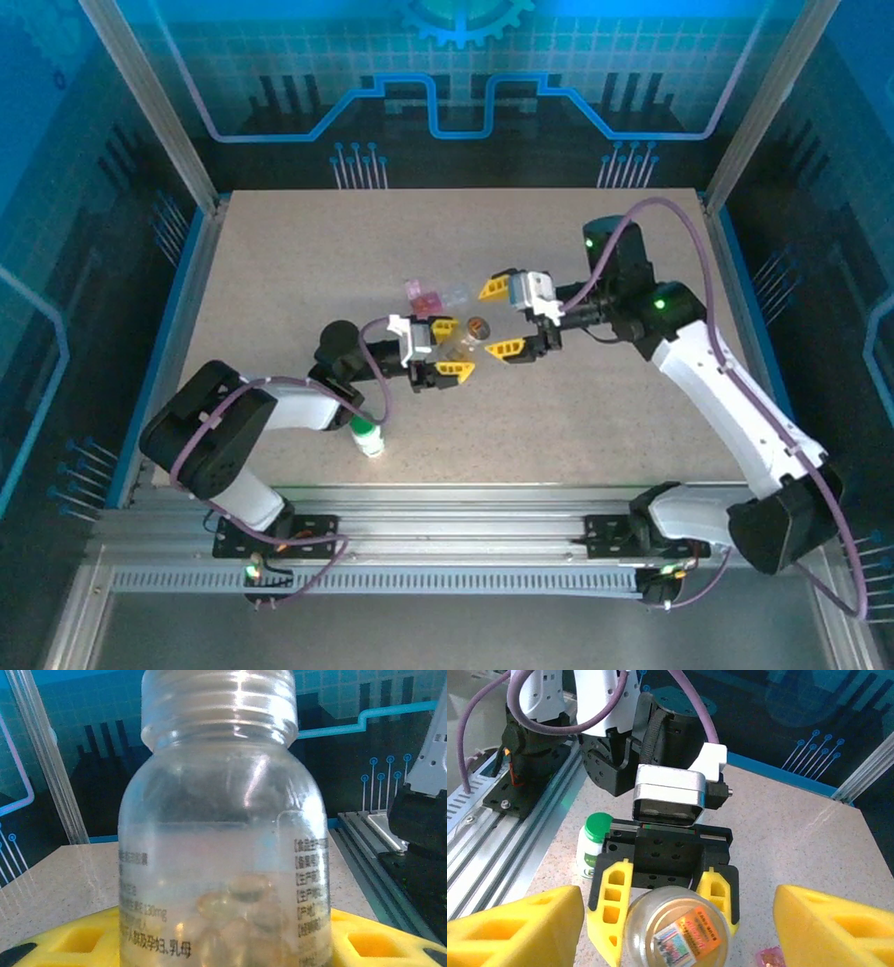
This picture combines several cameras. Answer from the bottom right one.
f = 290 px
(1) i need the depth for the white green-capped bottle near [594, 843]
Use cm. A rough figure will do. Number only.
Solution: 36
